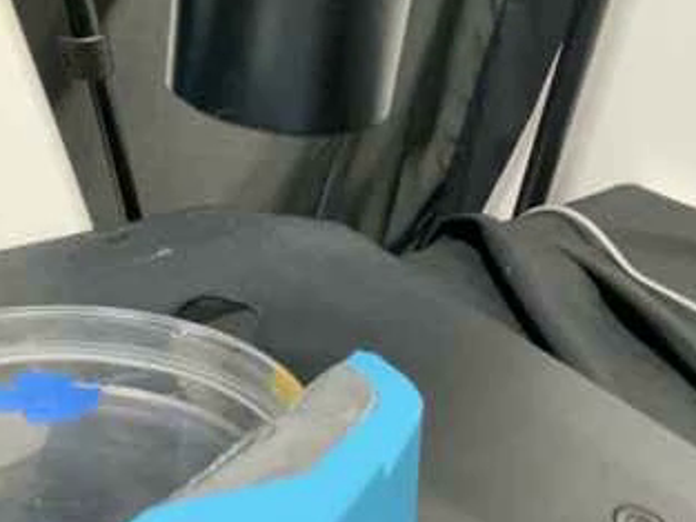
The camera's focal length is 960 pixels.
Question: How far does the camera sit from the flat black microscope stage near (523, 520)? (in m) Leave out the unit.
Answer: 0.211

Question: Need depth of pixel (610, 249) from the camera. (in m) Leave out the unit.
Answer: 0.740

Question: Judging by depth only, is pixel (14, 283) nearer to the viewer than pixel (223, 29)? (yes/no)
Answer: No

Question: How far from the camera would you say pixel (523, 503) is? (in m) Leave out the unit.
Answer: 0.216

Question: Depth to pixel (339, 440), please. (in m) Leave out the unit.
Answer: 0.101

